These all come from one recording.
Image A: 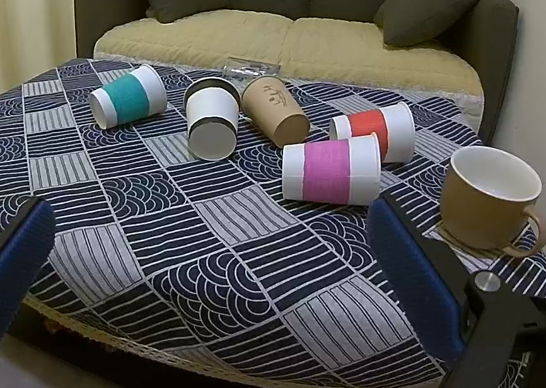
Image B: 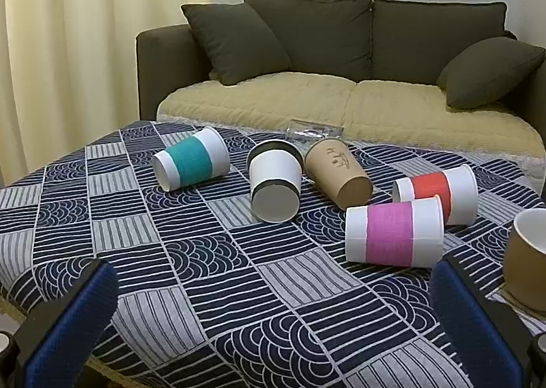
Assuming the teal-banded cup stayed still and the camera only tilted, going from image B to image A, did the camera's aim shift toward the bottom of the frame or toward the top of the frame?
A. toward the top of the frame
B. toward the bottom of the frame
B
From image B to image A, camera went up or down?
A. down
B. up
A
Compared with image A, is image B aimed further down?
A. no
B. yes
A
